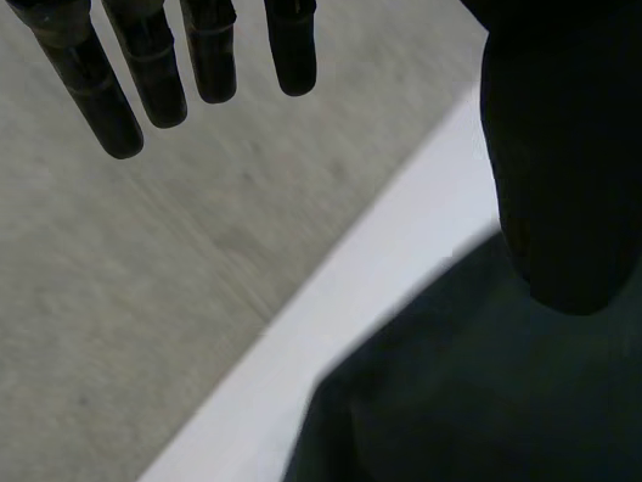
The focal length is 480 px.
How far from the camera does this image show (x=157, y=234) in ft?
1.737

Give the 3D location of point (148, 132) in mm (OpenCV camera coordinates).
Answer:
(-197, -125, 537)

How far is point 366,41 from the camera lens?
2.362ft

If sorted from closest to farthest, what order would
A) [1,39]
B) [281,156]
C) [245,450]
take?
1. [245,450]
2. [1,39]
3. [281,156]

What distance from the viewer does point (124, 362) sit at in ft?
1.631

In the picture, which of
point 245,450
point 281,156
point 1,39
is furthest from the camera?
point 281,156

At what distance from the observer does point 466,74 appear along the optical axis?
32.61 inches

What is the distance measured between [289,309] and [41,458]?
29.8 cm

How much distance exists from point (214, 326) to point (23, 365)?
7.74 inches

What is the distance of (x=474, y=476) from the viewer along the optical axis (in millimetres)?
236

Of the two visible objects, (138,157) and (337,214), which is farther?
(337,214)

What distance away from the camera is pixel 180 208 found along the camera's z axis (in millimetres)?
547

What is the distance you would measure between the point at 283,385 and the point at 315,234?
24.7 cm

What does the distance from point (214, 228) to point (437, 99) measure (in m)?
0.440

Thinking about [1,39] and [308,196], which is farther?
[308,196]

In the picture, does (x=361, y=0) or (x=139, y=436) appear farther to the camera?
(x=361, y=0)

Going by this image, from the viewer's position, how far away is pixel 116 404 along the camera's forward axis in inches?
19.21

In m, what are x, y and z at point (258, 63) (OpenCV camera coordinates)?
(-0.082, -0.232, 0.620)

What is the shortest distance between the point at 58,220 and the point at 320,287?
0.296 m

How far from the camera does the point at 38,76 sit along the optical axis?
48.3 centimetres

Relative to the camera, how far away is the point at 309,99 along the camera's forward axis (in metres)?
0.657

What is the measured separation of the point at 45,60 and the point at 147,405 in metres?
0.385

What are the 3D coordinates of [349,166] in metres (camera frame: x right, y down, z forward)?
(0.040, -0.106, 0.678)
